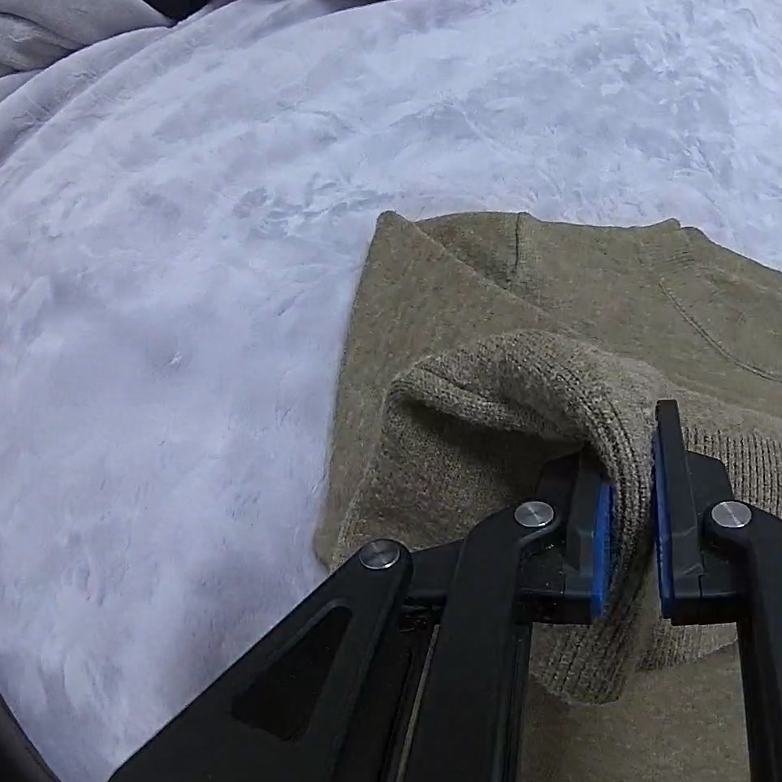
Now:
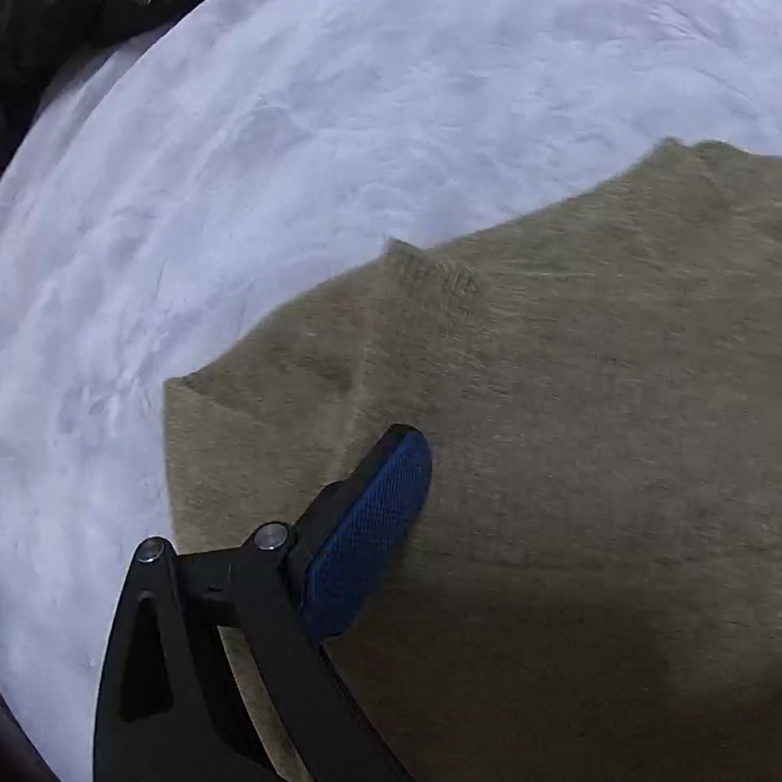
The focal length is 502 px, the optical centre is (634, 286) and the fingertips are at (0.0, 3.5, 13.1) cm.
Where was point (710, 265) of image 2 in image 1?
[676, 284]
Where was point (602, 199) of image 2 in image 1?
[632, 232]
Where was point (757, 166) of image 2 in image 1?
[714, 248]
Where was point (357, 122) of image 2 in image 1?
[510, 143]
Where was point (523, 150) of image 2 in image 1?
[597, 197]
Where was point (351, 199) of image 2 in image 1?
[500, 181]
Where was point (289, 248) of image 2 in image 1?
[460, 189]
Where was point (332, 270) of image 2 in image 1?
[489, 210]
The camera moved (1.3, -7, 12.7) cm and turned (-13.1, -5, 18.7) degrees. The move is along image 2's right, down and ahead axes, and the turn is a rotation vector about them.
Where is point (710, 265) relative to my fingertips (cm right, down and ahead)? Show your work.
Same point in image 1: (676, 284)
Lens distortion: small
Without the rotation = (676, 284) rotated by (13.1, 5, -18.7) degrees = (700, 147)
Disparity in y = 147 - 265 = -118 px
Pixels from centre = 147 - 286 = -139 px
Depth = (focal length * move down - pixels from centre * move ahead) / disparity = (502 * (-7) - (-139) * 12.7) / (-118) = (-3514 - (-1765.3)) / (-118) = -1748.7 / (-118) = 14.8 cm
Right of the camera = (x - centre x) * depth / focal length = (710 - 634) * 14.8 / 502 = 2.2 cm
Down from the camera = (y - centre y) * depth / focal length = (265 - 286) * 14.8 / 502 = -0.6 cm
Offset = (right, down, depth) - fingertips = (2.2, -0.6, 14.8) - (0.0, 3.5, 13.1) = (2.2, -4.1, 1.7) cm
Is that point where the fingertips would close? no
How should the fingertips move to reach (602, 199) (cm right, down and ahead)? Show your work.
Same point in image 1: (632, 232)
Lens distortion: small
Without the rotation = (632, 232) rotated by (13.1, 5, -18.7) degrees = (639, 109)
Disparity in y = 109 - 199 = -90 px
Pixels from centre = 109 - 286 = -177 px
Depth = (focal length * move down - pixels from centre * move ahead) / disparity = (502 * (-7) - (-177) * 12.7) / (-90) = (-3514 - (-2247.9)) / (-90) = -1266.1 / (-90) = 14.1 cm
Right of the camera = (x - centre x) * depth / focal length = (602 - 634) * 14.1 / 502 = -0.9 cm
Down from the camera = (y - centre y) * depth / focal length = (199 - 286) * 14.1 / 502 = -2.4 cm
Offset = (right, down, depth) - fingertips = (-0.9, -2.4, 14.1) - (0.0, 3.5, 13.1) = (-0.9, -5.9, 1.0) cm
Is that point where the fingertips would close? no
